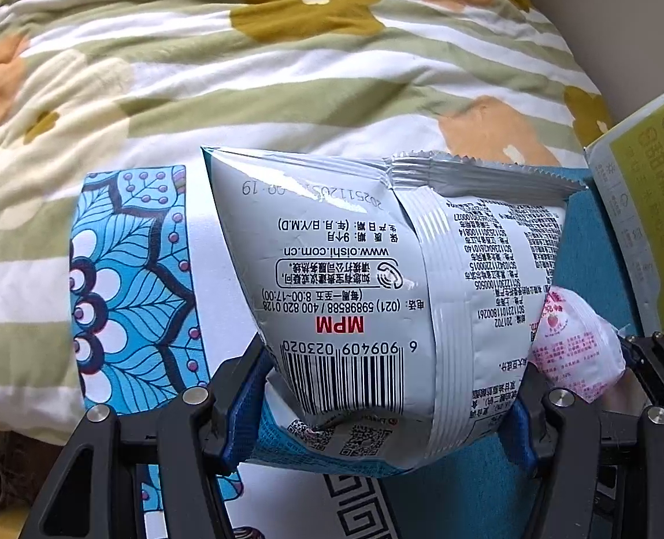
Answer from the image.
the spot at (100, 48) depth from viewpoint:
13.8 in
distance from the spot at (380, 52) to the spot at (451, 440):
20.3 in
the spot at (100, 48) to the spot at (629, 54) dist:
49.7 in
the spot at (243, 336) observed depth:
6.1 in
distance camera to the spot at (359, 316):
2.8 in
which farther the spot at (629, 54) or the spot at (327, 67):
the spot at (629, 54)
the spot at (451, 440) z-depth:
3.0 in
